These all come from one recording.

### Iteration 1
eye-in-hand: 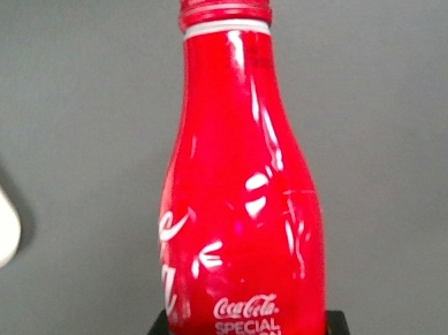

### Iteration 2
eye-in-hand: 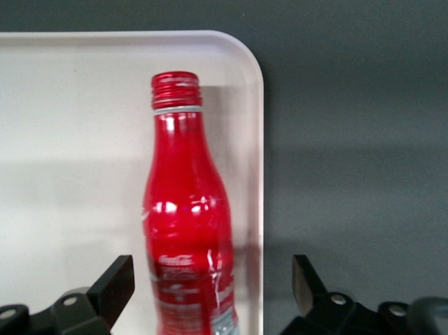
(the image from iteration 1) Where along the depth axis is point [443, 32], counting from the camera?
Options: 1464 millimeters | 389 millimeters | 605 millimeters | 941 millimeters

389 millimeters

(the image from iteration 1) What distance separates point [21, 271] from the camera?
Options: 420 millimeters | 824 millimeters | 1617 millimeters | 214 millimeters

420 millimeters

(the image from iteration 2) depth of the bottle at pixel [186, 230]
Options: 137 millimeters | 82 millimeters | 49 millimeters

137 millimeters

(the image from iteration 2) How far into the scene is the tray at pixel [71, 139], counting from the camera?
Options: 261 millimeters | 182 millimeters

182 millimeters

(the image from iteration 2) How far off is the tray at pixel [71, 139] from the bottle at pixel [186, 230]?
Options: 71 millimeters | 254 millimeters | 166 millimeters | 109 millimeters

109 millimeters

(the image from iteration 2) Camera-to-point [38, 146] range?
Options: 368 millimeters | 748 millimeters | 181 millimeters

181 millimeters

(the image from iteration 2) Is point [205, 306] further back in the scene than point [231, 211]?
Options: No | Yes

No

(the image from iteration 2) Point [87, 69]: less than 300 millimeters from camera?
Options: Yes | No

Yes

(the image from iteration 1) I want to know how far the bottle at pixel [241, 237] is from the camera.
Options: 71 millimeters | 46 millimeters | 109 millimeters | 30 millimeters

109 millimeters

